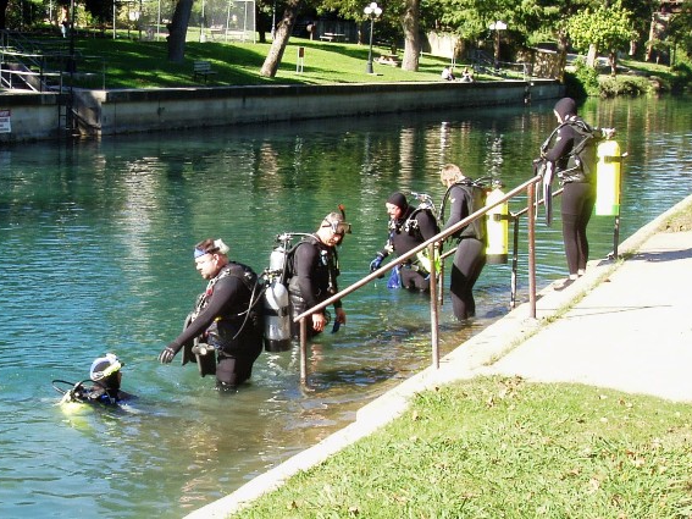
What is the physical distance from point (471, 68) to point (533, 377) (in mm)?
61079

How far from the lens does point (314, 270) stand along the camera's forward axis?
38.6 feet

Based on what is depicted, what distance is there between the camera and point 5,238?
19.7 metres

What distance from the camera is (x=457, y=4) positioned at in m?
70.7

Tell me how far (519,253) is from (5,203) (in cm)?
975

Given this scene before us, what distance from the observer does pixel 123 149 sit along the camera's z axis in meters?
33.5

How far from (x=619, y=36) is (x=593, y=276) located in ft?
212

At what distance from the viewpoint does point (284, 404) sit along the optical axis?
11.2 m

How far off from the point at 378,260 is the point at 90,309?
3.39 metres

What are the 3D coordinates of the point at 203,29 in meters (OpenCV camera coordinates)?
(-6.69, -10.76, 60.48)

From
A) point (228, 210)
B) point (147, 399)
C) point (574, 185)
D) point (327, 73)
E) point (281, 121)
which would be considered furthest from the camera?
point (327, 73)

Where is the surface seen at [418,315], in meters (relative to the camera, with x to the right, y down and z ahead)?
(0.83, 0.64, 14.81)

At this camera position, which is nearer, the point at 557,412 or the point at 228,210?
the point at 557,412

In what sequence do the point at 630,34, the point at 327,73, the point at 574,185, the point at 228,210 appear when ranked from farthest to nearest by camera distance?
the point at 630,34, the point at 327,73, the point at 228,210, the point at 574,185

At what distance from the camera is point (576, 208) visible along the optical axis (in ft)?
45.2

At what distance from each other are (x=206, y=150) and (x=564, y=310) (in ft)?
75.0

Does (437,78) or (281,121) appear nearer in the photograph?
(281,121)

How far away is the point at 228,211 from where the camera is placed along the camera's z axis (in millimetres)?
23000

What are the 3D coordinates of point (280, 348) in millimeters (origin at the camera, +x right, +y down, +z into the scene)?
(-549, 742, 10746)

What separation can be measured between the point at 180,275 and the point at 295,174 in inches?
489

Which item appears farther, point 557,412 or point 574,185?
point 574,185

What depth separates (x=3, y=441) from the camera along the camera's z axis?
33.3 ft

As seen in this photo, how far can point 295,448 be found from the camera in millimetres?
10005
